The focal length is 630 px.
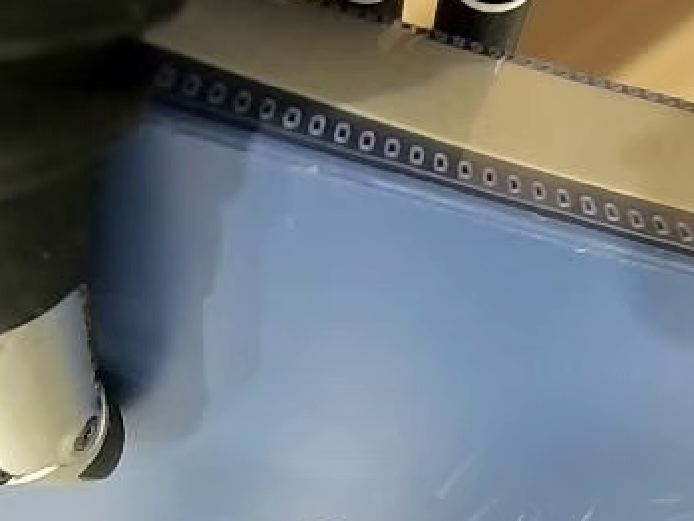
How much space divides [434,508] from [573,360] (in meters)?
0.04

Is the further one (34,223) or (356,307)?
(356,307)

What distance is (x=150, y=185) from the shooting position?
7.6 centimetres

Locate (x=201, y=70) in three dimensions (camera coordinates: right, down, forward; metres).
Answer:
(-0.018, -0.024, 0.076)

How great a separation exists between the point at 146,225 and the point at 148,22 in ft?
0.09

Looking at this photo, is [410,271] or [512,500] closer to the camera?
[410,271]

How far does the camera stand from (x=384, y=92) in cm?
8.4

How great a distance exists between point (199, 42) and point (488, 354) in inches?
2.44

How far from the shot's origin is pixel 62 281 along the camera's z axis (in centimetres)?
6.8

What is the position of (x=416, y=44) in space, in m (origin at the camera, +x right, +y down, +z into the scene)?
(0.010, -0.031, 0.091)

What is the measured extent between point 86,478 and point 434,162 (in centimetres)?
7.2

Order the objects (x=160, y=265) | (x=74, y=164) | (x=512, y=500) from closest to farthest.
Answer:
1. (x=74, y=164)
2. (x=160, y=265)
3. (x=512, y=500)

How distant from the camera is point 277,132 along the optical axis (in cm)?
7.5

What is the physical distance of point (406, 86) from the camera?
86 millimetres

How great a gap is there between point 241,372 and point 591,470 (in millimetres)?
64

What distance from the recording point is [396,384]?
0.10 m

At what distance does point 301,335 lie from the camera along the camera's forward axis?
3.78 inches

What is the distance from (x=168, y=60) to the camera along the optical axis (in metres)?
0.07

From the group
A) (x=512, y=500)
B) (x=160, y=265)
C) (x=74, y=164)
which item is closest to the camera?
(x=74, y=164)

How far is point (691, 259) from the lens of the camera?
0.09 meters

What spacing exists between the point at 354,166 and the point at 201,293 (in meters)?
0.03

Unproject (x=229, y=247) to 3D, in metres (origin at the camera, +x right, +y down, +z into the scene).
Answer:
(-0.016, -0.002, 0.083)

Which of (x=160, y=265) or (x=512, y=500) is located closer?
(x=160, y=265)
